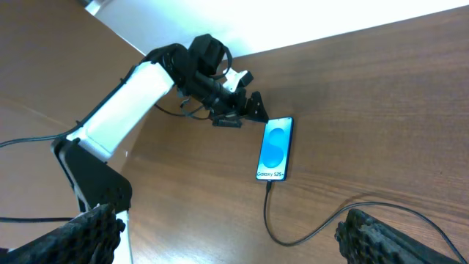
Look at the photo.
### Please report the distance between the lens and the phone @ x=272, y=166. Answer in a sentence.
The phone @ x=272, y=166 has a depth from the camera of 54.2 centimeters.

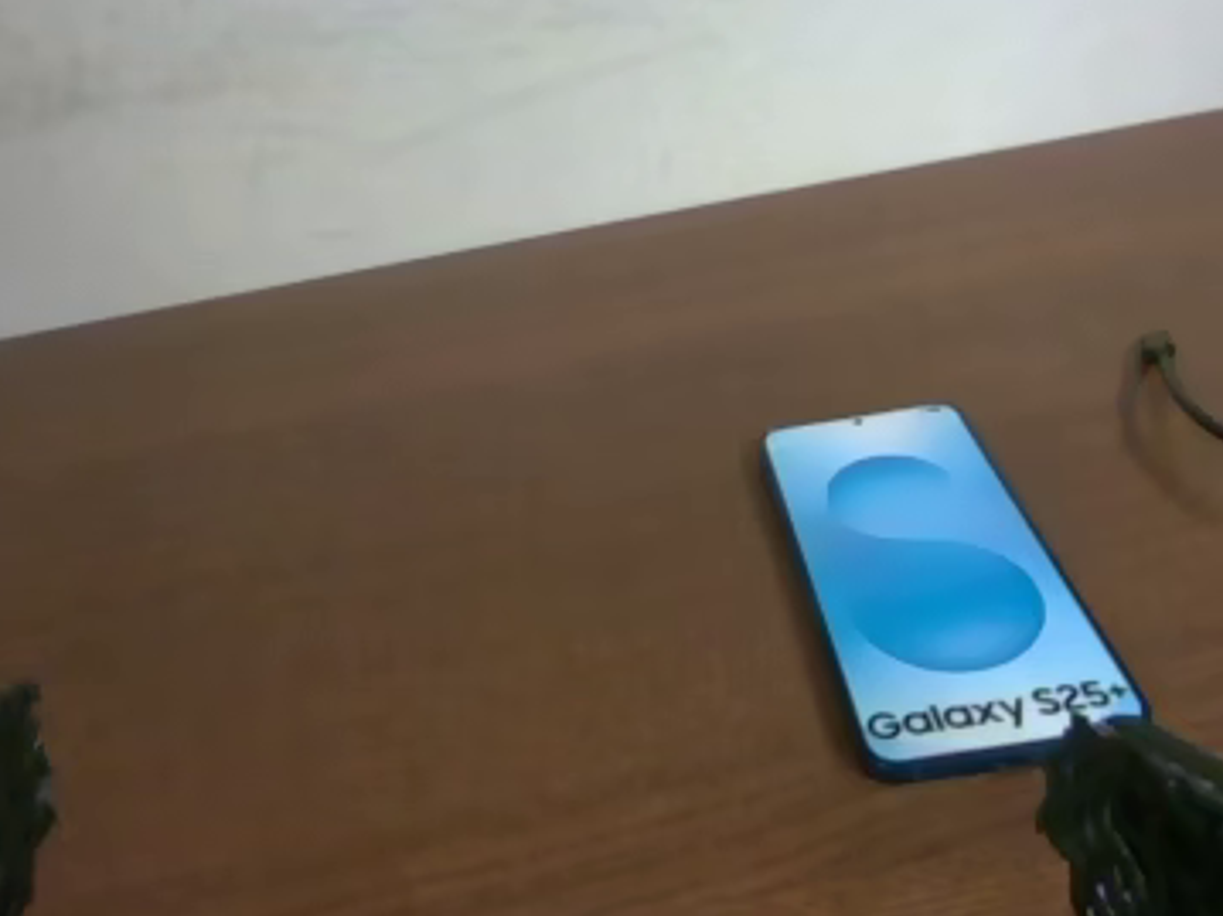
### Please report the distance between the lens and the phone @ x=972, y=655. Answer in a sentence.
The phone @ x=972, y=655 has a depth from the camera of 31.0 centimeters.

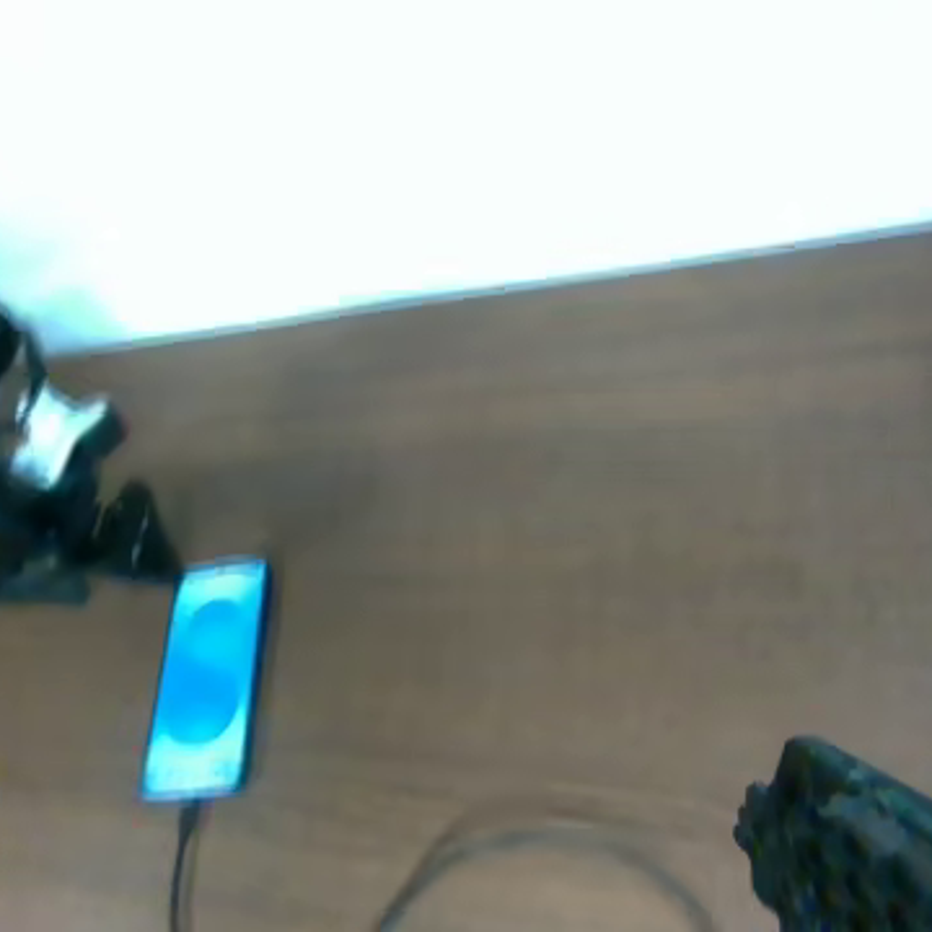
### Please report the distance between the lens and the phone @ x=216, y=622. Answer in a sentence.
The phone @ x=216, y=622 has a depth from the camera of 58.4 centimeters.

